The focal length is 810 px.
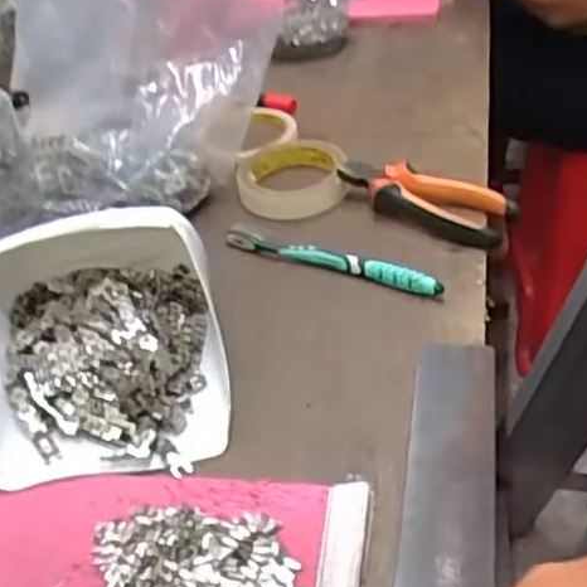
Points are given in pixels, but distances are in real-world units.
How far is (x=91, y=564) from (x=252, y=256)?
0.28 meters

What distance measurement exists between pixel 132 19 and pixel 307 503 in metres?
0.43

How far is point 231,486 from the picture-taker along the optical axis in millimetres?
462

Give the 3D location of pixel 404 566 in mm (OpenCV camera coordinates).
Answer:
(57, 138, 414)

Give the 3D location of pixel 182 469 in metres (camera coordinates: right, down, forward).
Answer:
(-0.066, 0.105, 0.488)

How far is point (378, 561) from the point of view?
424 mm

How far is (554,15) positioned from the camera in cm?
104.7

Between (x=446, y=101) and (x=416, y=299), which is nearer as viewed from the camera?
(x=416, y=299)

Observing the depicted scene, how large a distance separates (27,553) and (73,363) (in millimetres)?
122

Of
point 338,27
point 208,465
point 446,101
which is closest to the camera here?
point 208,465

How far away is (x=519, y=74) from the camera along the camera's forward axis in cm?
116.6

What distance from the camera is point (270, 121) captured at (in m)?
0.82

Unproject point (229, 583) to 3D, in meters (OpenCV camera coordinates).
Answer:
(-0.032, 0.145, 0.411)

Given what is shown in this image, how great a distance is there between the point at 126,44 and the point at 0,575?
1.401ft

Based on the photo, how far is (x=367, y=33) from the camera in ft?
3.12

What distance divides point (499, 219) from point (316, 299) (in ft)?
0.56

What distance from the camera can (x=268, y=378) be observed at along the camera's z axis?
53.9cm

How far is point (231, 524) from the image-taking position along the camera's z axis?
438 mm

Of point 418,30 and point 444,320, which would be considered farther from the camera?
point 418,30

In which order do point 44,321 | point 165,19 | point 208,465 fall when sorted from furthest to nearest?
point 165,19 > point 44,321 > point 208,465

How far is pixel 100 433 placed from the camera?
50.4 centimetres

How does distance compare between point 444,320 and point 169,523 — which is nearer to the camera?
point 169,523

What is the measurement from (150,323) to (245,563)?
18.6 centimetres
